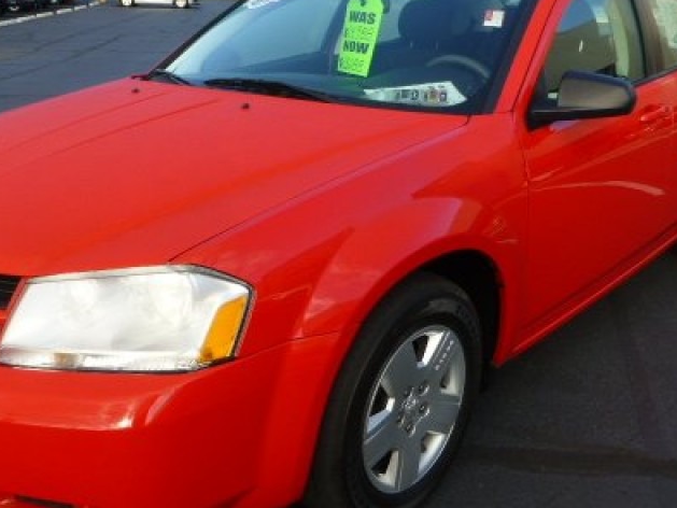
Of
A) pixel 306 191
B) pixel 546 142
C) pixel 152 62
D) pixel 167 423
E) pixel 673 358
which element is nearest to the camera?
pixel 167 423

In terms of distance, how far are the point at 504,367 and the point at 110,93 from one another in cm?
196

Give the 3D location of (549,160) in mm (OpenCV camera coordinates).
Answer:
(698, -310, 2877)

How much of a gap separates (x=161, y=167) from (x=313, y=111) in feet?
2.16

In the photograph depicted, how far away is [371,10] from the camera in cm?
331

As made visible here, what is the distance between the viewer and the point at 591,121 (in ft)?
10.2

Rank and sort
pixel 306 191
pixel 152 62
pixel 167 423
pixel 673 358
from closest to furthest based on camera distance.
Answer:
pixel 167 423 → pixel 306 191 → pixel 673 358 → pixel 152 62

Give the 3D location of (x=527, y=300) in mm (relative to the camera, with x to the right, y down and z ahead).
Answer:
(636, 157, 2932)

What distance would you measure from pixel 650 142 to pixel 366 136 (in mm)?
1558

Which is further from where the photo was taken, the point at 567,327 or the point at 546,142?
the point at 567,327

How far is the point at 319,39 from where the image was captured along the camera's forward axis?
3.43 meters

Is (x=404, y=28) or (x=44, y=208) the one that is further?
(x=404, y=28)

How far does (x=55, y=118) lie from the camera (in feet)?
9.91

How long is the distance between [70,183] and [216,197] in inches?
18.2

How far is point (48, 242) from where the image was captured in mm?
1998

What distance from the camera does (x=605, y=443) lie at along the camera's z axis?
10.1 ft

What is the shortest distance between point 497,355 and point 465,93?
2.90ft

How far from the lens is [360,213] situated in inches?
86.8

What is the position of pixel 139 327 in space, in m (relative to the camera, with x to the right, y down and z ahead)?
(-0.45, 0.17, 1.91)

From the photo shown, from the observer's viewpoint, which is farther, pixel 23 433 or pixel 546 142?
pixel 546 142

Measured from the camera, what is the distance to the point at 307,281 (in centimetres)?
206

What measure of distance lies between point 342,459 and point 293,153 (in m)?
0.85

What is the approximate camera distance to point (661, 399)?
3401 millimetres
